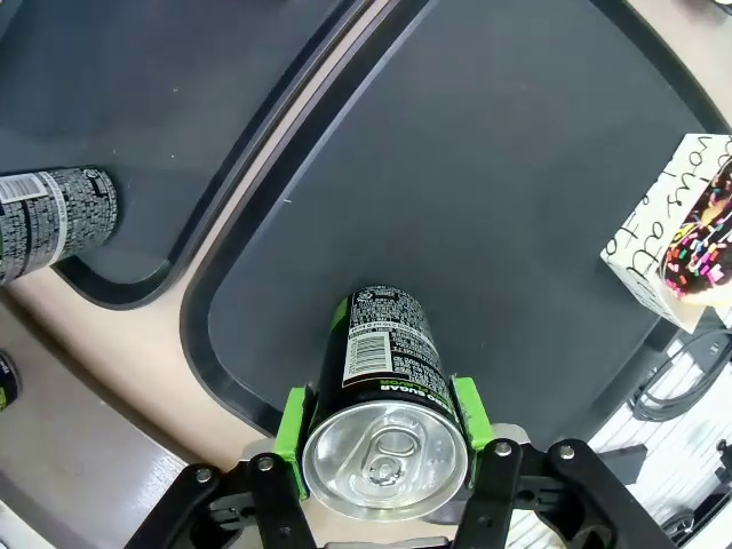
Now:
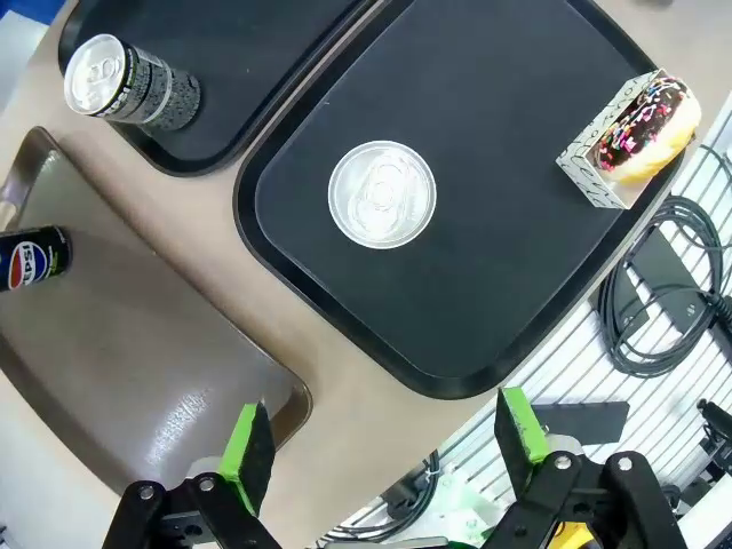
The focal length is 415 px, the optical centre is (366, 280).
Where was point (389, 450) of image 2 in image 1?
out of view
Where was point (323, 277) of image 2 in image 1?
hidden
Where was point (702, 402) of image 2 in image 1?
[722, 443]
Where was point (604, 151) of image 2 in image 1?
[674, 269]
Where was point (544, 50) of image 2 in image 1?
[590, 100]
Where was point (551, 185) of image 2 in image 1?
[593, 288]
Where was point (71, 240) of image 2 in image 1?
[17, 369]
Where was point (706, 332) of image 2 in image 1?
[727, 365]
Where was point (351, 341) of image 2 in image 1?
hidden
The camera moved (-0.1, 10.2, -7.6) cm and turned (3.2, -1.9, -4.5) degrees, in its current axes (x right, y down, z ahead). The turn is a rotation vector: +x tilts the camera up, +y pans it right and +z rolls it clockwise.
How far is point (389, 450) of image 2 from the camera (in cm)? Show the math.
Same point in image 1: out of view, so can't triangulate
Depth: about 35.1 cm
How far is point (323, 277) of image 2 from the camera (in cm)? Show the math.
Same point in image 1: hidden, so can't triangulate
Depth: about 32.2 cm
